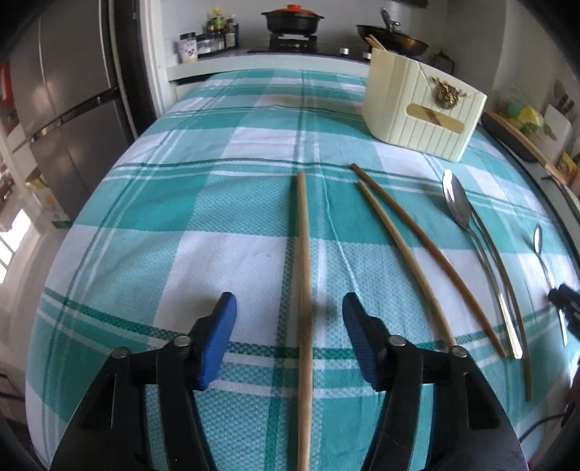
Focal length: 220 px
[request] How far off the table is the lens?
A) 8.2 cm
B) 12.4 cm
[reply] B)
